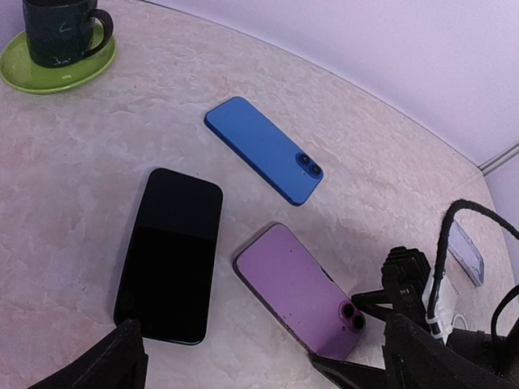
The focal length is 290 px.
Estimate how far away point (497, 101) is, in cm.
52.8
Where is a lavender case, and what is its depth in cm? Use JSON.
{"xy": [278, 269], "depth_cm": 25.6}
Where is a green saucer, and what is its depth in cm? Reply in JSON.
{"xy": [29, 76], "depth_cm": 22.8}
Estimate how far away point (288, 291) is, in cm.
24.9
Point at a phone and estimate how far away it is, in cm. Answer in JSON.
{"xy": [253, 137], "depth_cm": 32.0}
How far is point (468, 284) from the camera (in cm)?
40.1
